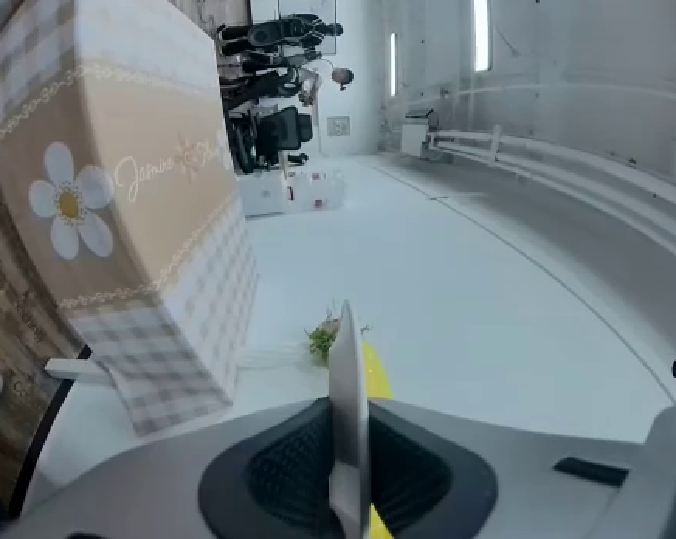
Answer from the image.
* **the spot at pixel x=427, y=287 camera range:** 907 millimetres.
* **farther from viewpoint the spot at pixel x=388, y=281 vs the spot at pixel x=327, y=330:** The spot at pixel x=388, y=281.
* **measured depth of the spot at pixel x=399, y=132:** 3756 millimetres.
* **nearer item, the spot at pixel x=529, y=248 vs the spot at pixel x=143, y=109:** The spot at pixel x=143, y=109.
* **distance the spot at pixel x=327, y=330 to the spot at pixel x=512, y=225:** 1575 millimetres.
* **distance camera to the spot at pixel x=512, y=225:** 1412 millimetres.
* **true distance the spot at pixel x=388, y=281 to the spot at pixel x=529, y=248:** 936 millimetres.
